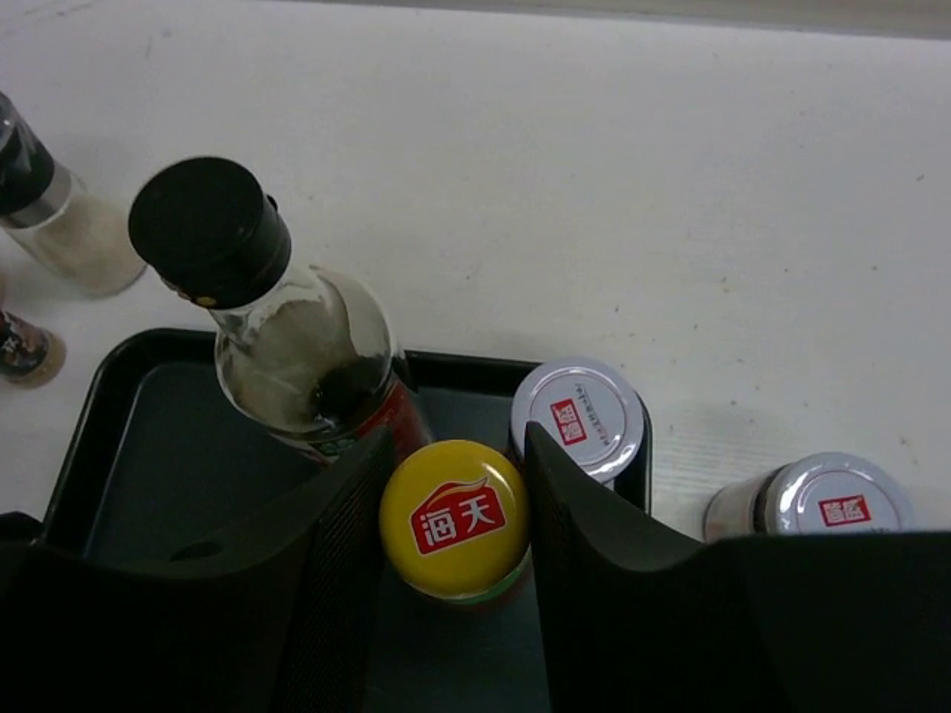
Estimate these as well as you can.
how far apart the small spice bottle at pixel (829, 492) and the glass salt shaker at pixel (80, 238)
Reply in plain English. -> 43.8 centimeters or so.
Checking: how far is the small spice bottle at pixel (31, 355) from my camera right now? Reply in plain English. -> 36.7 centimeters or so.
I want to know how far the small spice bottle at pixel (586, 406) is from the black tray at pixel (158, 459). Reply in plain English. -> Estimated: 27.1 centimeters.
